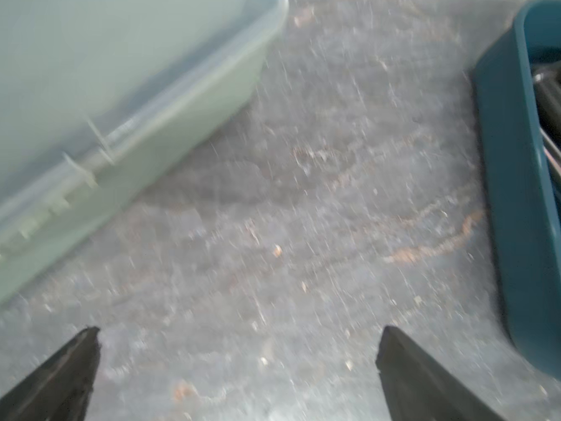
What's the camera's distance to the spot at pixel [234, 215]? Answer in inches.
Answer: I'd say 10.9 in.
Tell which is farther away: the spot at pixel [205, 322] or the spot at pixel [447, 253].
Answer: The farther one is the spot at pixel [447, 253].
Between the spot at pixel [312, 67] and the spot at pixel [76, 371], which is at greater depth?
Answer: Probably the spot at pixel [312, 67].
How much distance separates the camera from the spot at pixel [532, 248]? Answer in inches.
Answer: About 11.0 in from the camera.
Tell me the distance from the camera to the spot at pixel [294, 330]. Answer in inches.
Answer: Depth: 10.6 in.
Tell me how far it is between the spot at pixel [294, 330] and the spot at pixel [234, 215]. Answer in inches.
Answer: It comes to 4.5 in.
